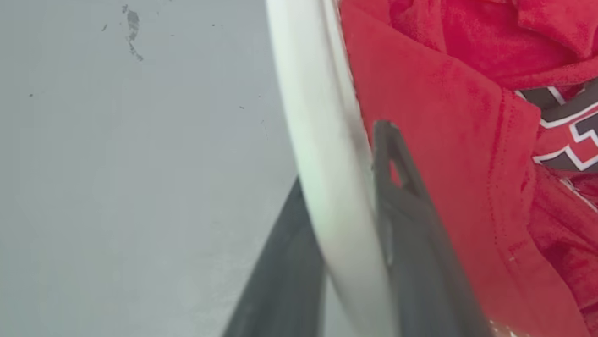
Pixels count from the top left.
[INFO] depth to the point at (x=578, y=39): 16.4 centimeters.
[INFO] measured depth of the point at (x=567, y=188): 19.7 centimeters.
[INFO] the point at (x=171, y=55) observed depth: 26.8 centimeters.
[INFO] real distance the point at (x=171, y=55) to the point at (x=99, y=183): 9.2 centimeters.
